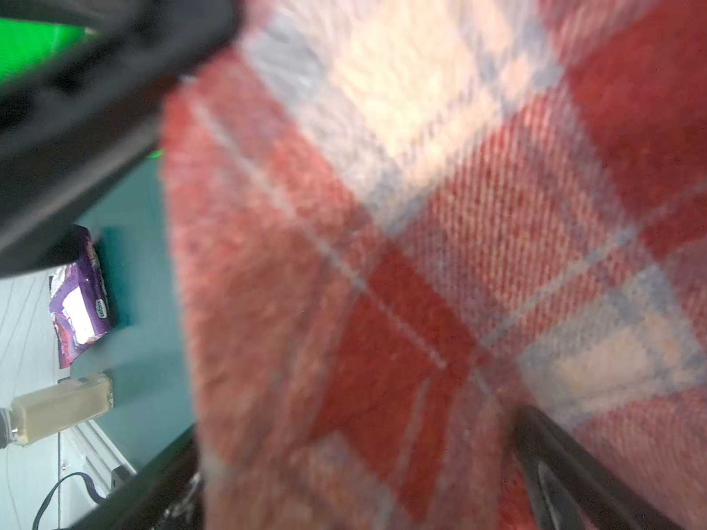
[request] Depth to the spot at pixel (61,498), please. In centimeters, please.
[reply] I'd estimate 53.6 centimeters.
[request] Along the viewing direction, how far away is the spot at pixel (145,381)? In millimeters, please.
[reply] About 365 millimeters from the camera.
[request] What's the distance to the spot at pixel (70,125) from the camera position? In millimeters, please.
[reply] 63 millimeters.
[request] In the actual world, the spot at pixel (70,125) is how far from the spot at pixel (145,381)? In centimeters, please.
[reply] Approximately 39.0 centimeters.
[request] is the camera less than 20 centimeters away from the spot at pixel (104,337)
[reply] no
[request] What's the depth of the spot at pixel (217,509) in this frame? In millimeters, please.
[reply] The depth is 69 millimeters.
